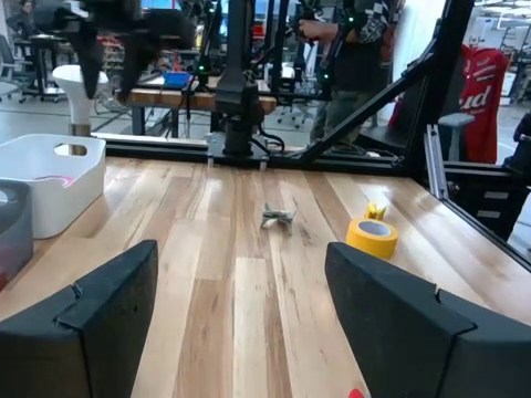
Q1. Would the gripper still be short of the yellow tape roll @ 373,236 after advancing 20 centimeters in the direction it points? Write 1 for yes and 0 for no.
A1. 1

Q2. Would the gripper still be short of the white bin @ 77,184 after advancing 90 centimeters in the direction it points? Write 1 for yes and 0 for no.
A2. 0

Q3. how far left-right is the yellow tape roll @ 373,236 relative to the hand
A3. right 18.6 centimeters

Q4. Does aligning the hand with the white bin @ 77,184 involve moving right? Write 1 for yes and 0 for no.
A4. 0

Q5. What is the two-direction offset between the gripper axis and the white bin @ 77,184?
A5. left 19.9 centimeters, then down 8.8 centimeters

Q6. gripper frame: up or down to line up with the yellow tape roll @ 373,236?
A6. down

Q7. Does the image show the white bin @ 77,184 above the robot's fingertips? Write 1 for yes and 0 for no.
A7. 1

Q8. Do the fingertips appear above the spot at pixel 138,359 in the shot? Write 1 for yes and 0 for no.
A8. 1

